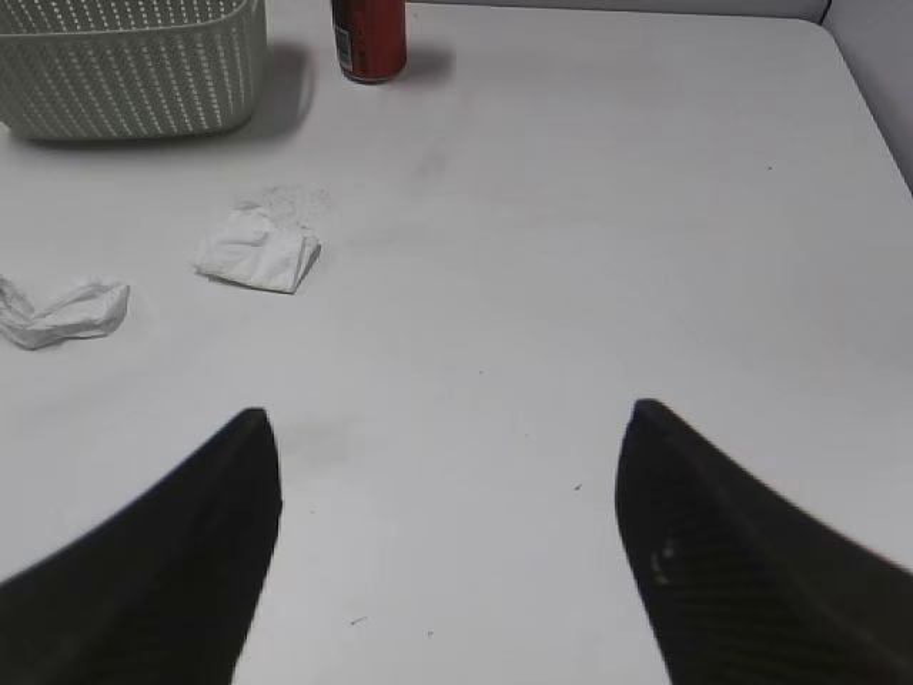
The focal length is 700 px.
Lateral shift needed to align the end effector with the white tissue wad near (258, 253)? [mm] left 112 mm
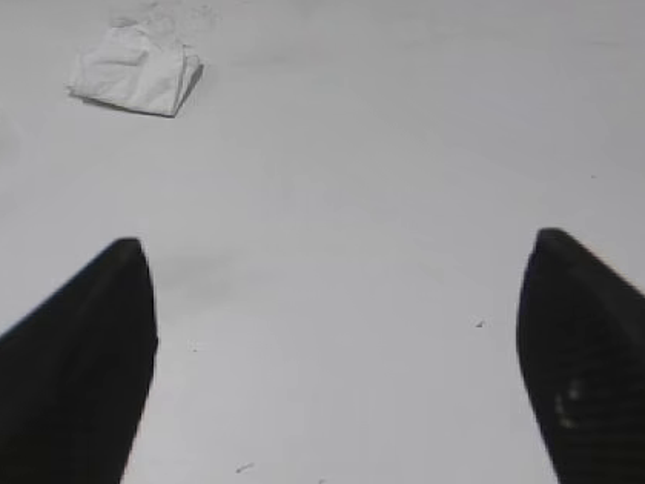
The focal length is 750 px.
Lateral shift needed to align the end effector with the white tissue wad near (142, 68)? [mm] left 108 mm
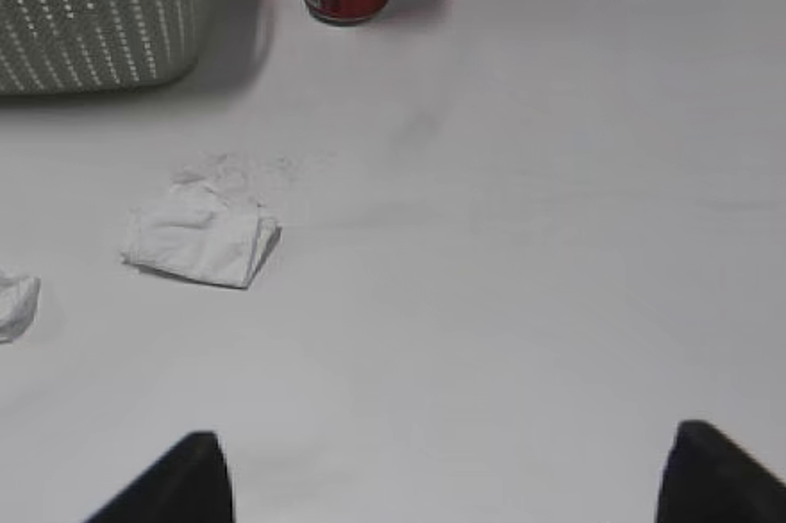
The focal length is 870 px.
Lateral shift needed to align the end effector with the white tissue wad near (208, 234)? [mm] left 112 mm
